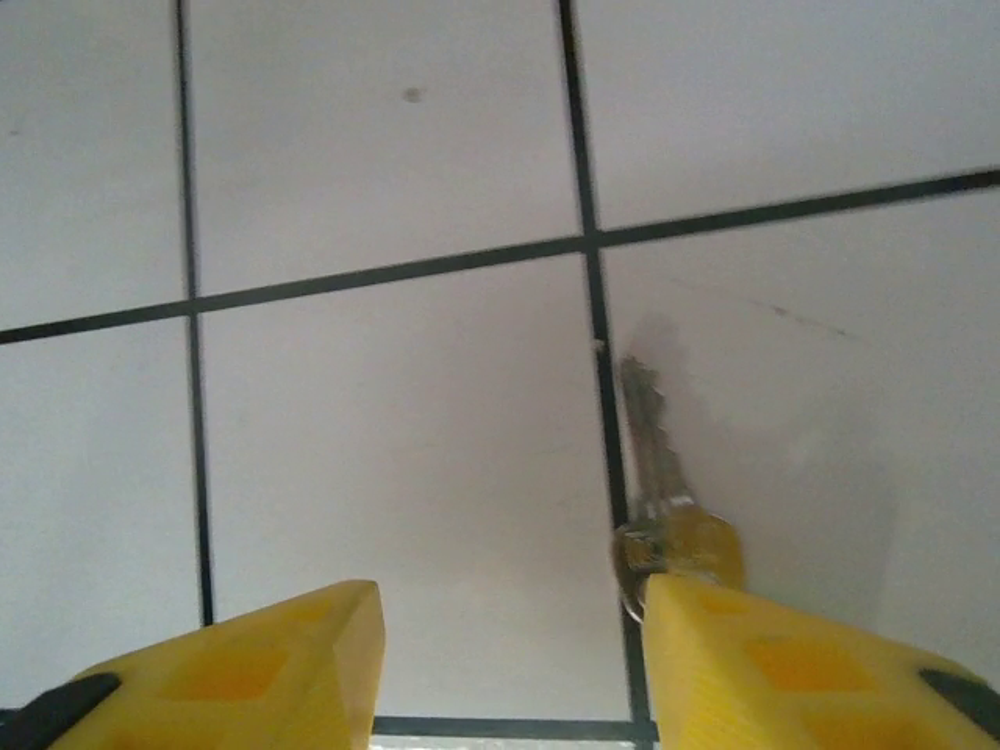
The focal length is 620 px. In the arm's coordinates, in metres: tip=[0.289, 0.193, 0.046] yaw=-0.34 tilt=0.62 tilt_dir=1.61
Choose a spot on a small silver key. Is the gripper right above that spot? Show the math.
Small silver key: pixel (655, 471)
Going straight down, the gripper lands at: (557, 564)
Offset right in the image ~ 0.021 m
Offset up in the image ~ 0.019 m
Image right, in the arm's axes = (cos(yaw), sin(yaw)) = (cos(-0.34), sin(-0.34)) = (0.943, -0.333)
Image up, in the arm's axes = (-sin(yaw), cos(yaw)) = (0.333, 0.943)
Move = offset right * image right + offset up * image up = 0.021 * (0.943, -0.333) + 0.019 * (0.333, 0.943) = (0.026, 0.011) m
Target = tip + move = (0.289, 0.193) + (0.026, 0.011) = (0.315, 0.204) m
Distance to move = sqrt(0.026**2 + 0.011**2) = 0.028 m
Lined up (within 0.02 m)? 0.028 >= 0.02, so no
